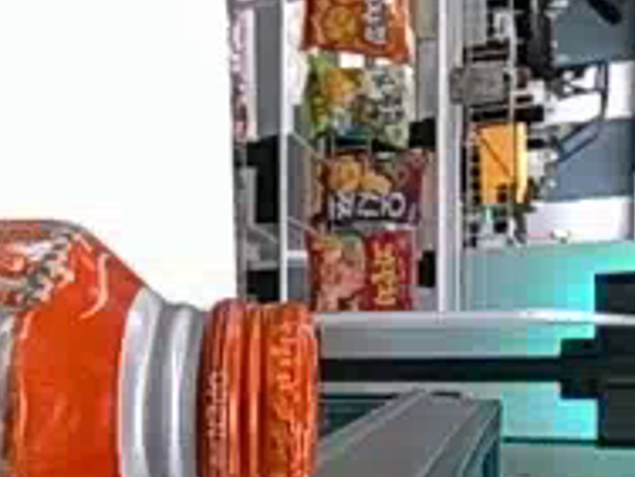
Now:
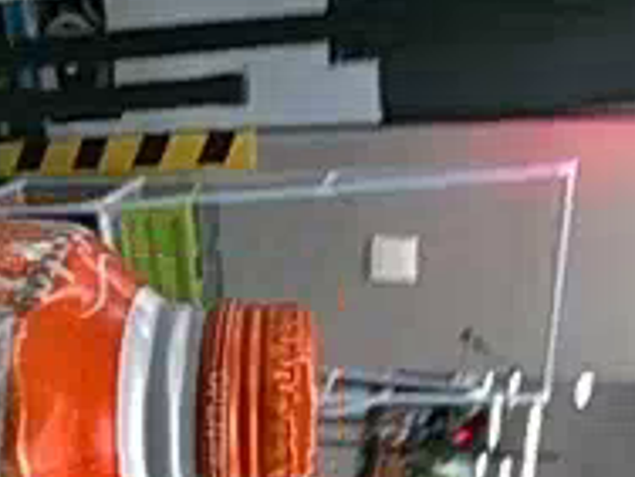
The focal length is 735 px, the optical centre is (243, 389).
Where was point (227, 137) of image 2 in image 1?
hidden
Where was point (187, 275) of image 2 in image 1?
out of view
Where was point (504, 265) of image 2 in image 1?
out of view
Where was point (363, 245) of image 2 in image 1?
out of view
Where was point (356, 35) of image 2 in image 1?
[584, 377]
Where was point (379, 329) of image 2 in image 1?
out of view
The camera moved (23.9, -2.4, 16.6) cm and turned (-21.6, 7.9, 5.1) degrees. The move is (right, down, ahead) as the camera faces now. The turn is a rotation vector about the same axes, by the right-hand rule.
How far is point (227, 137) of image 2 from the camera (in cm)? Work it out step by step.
Match in image 1: hidden, so can't triangulate
Depth ≈ 203.3 cm
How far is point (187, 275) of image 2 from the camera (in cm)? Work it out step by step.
Match in image 1: out of view, so can't triangulate
Depth ≈ 187.6 cm
